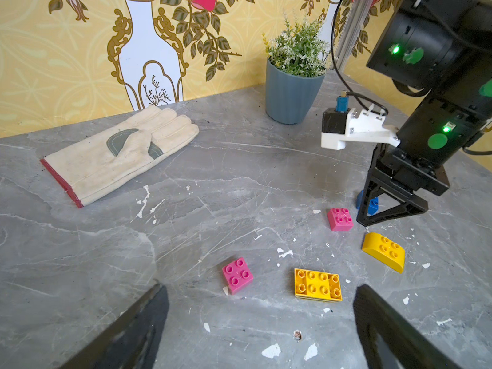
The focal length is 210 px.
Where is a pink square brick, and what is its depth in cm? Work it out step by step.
Location: (236, 271)
Edges: (227, 281), (248, 269)
Apparent size = sqrt((248 - 227)^2 + (281 - 269)^2) = 24 px
Real size: about 3.1 cm
Depth = focal length * real size / apparent size = 210 * 3.1 / 24 = 27.1 cm
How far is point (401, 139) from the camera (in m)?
0.229
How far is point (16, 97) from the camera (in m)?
0.364
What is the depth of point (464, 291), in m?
0.317
